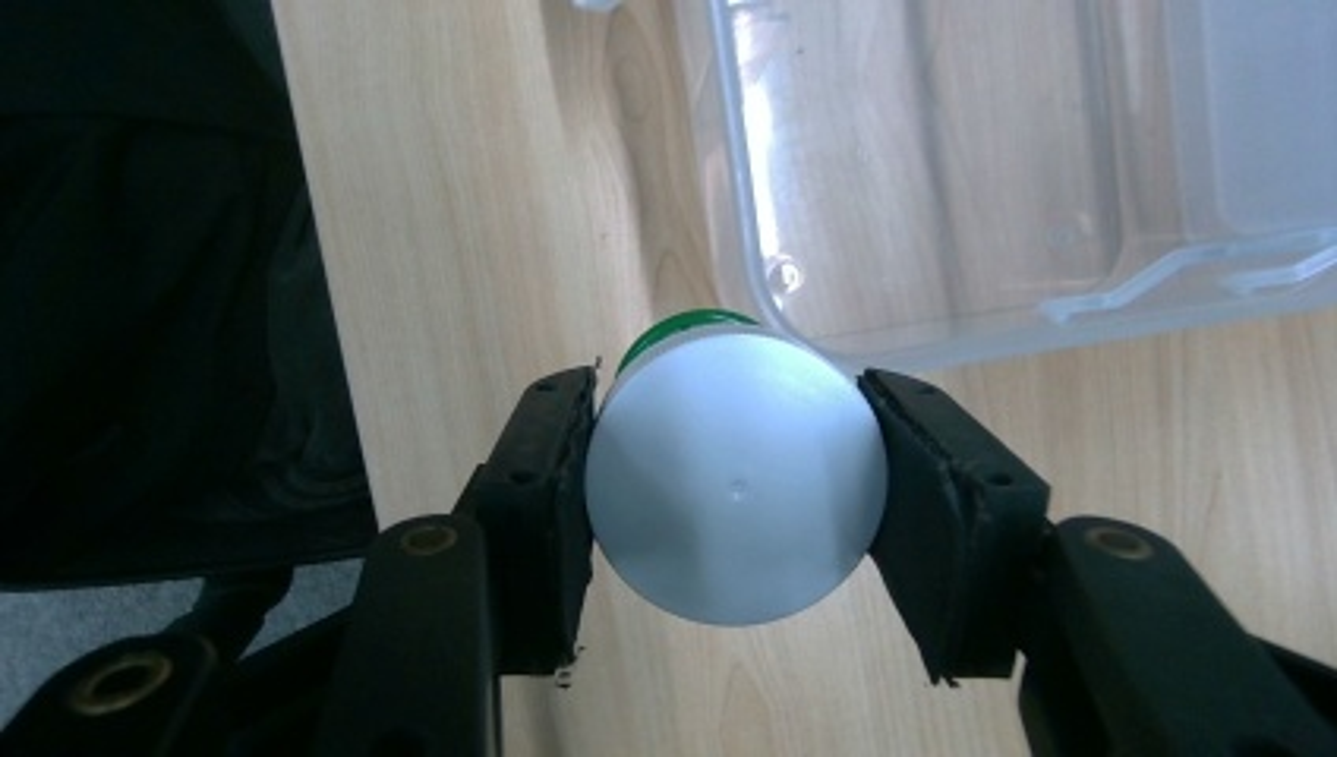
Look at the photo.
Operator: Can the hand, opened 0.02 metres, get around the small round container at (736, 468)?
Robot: no
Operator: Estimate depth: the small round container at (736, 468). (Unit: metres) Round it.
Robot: about 0.09 metres
